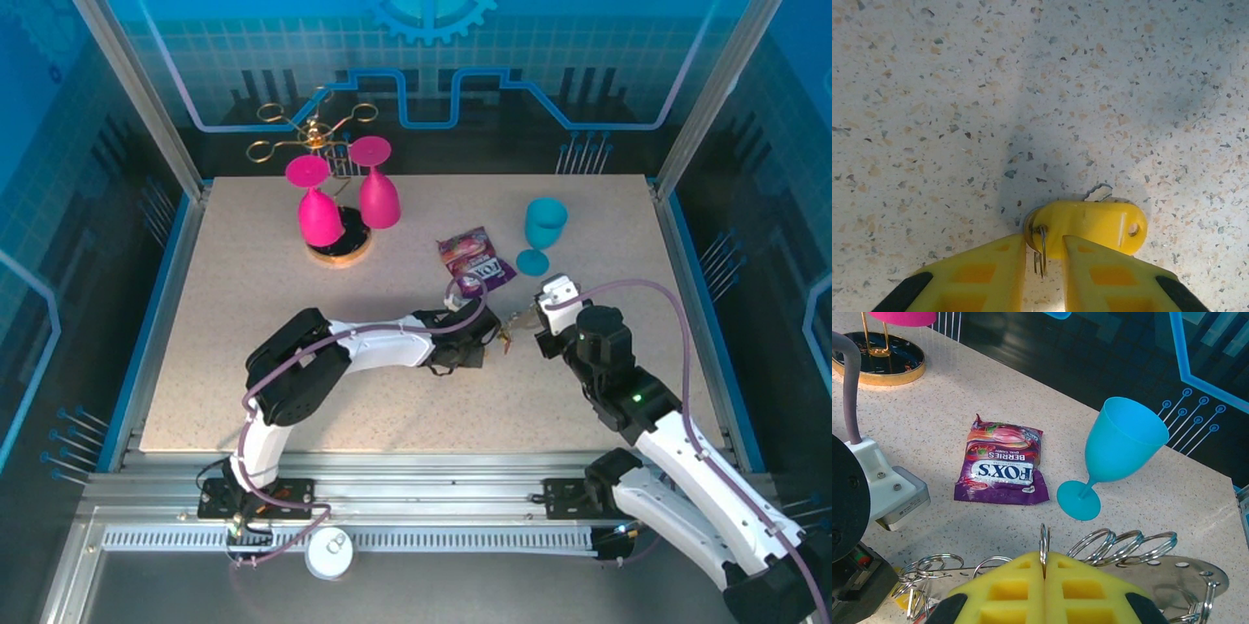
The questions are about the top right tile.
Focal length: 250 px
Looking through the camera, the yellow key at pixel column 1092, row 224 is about 10 cm away.
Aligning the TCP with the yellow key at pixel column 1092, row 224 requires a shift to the right.
